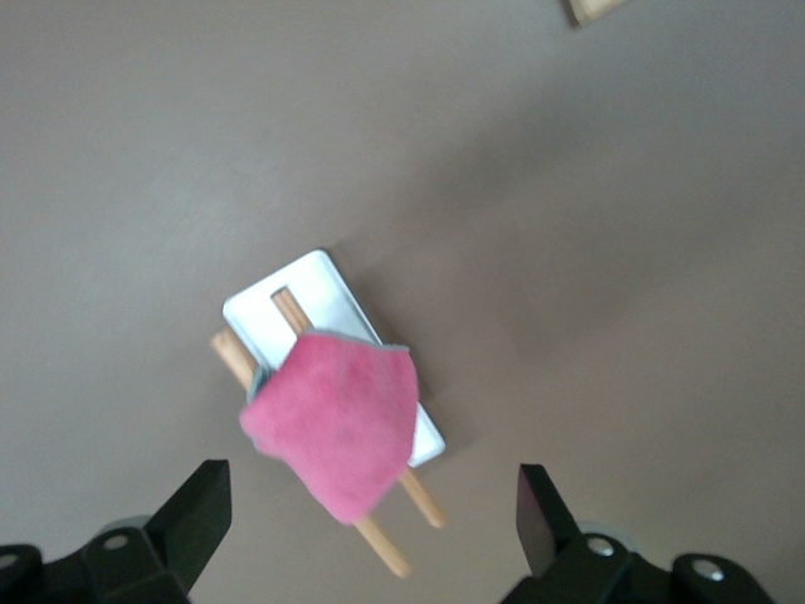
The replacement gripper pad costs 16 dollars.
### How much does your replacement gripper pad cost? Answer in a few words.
16 dollars

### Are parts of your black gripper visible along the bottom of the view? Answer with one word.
Yes

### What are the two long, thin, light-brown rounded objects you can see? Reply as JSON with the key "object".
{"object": "wooden sticks"}

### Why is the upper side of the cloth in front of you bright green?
The upper side of the cloth is pink, not bright green.

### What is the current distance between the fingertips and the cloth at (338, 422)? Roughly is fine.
It's 18 centimetres.

